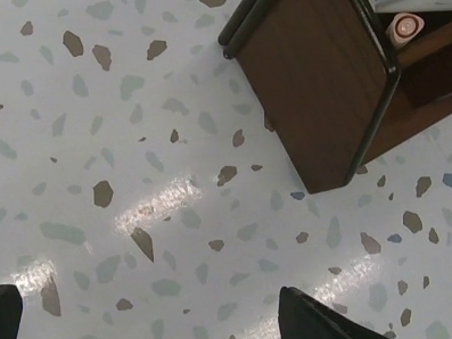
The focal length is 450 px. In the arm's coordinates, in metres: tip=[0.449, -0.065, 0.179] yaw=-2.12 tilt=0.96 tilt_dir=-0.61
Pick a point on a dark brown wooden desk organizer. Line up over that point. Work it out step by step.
Dark brown wooden desk organizer: pixel (343, 98)
Going straight down, the gripper lands at: (135, 283)
Gap right in the picture ≈ 0.111 m
Gap up in the picture ≈ 0.104 m
Picture right, in the arm's axes = (cos(yaw), sin(yaw)) = (cos(-2.12), sin(-2.12)) = (-0.522, -0.853)
Picture up, in the arm's axes = (-sin(yaw), cos(yaw)) = (0.853, -0.522)
Move = gap right × picture right + gap up × picture up = 0.111 × (-0.522, -0.853) + 0.104 × (0.853, -0.522) = (0.031, -0.149) m
Target = tip + move = (0.449, -0.065) + (0.031, -0.149) = (0.480, -0.214) m
Length of the move = √(0.031² + (-0.149)²) = 0.152 m
Lined up before the move (within 0.02 m)? 0.152 ≥ 0.02, so no
